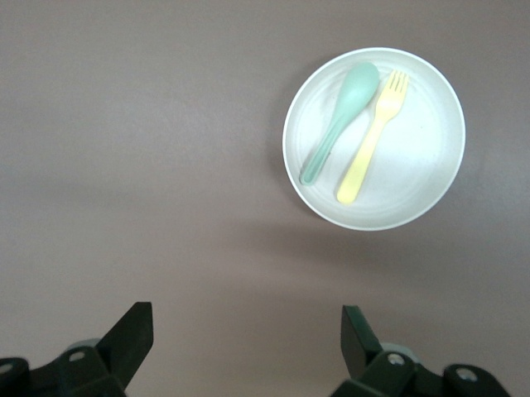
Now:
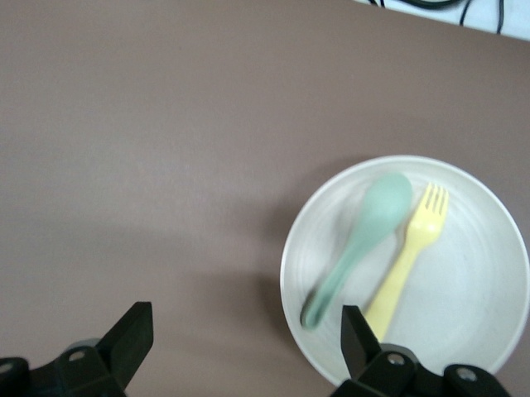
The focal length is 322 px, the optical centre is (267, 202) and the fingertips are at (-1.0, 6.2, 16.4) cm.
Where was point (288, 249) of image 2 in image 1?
[287, 126]
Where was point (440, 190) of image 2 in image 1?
[401, 74]
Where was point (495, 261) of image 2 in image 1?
[443, 127]
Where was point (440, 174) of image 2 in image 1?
[401, 60]
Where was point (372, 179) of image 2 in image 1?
[348, 68]
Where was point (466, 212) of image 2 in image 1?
[422, 90]
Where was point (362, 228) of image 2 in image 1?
[342, 107]
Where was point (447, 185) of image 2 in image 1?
[407, 69]
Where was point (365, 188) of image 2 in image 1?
[344, 76]
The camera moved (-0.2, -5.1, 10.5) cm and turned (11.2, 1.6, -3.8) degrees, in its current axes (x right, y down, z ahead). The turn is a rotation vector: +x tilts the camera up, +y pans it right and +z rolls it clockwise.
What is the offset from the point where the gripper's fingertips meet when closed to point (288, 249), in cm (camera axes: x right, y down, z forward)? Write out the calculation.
In image 1: (287, 126)
Lens distortion: small
Without the rotation = (287, 126) rotated by (-11.2, -1.6, 3.8) degrees = (280, 191)
Shift in y = 191 − 249 = -58 px
Pixels from centre = 191 − 202 = -11 px
Depth = (focal length × move down − pixels from centre × move ahead) ÷ shift = (322 × (-5.1) − (-11) × 10.5) ÷ (-58) = (-1642.2 − (-115.5)) ÷ (-58) = -1526.7 ÷ (-58) = 26.3 cm
Right of the camera = (x − centre x) × depth ÷ focal length = (288 − 267) × 26.3 ÷ 322 = 1.7 cm
Down from the camera = (y − centre y) × depth ÷ focal length = (249 − 202) × 26.3 ÷ 322 = 3.8 cm
Offset = (right, down, depth) − fingertips = (1.7, 3.8, 26.3) − (-1.0, 6.2, 16.4) = (2.7, -2.4, 9.9) cm
Between the fingers? no
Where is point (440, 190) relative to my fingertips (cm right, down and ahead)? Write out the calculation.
In image 1: (401, 74)
Lens distortion: small
Without the rotation = (401, 74) rotated by (-11.2, -1.6, 3.8) degrees = (390, 151)
Shift in x = 390 − 440 = -50 px
Pixels from centre = 390 − 267 = 123 px
Depth = (focal length × move right − pixels from centre × move ahead) ÷ shift = (322 × (-0.2) − 123 × 10.5) ÷ (-50) = (-64.4 − 1291.5) ÷ (-50) = -1355.9 ÷ (-50) = 27.1 cm
Right of the camera = (x − centre x) × depth ÷ focal length = (440 − 267) × 27.1 ÷ 322 = 14.6 cm
Down from the camera = (y − centre y) × depth ÷ focal length = (190 − 202) × 27.1 ÷ 322 = -1.0 cm
Offset = (right, down, depth) − fingertips = (14.6, -1.0, 27.1) − (-1.0, 6.2, 16.4) = (15.6, -7.2, 10.7) cm
Between the fingers? no
